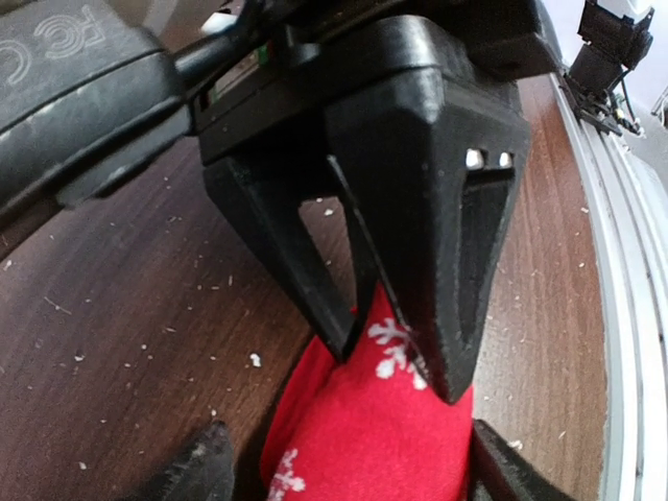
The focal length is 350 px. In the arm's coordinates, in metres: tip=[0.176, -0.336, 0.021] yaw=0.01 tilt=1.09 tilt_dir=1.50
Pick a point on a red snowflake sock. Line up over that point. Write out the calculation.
Red snowflake sock: pixel (362, 430)
Going straight down, the gripper lands at: (346, 440)
Error right in the picture ≈ 0.001 m
Error up in the picture ≈ -0.001 m
Picture right, in the arm's axes = (cos(yaw), sin(yaw)) = (cos(0.01), sin(0.01)) = (1.000, 0.010)
Picture up, in the arm's axes = (-sin(yaw), cos(yaw)) = (-0.010, 1.000)
Move = error right × picture right + error up × picture up = 0.001 × (1.000, 0.010) + (-0.001) × (-0.010, 1.000) = (0.001, -0.001) m
Target = tip + move = (0.176, -0.336) + (0.001, -0.001) = (0.177, -0.337) m
Length of the move = √(0.001² + (-0.001)²) = 0.001 m
Lined up before the move (within 0.02 m)? 0.001 < 0.02, so yes
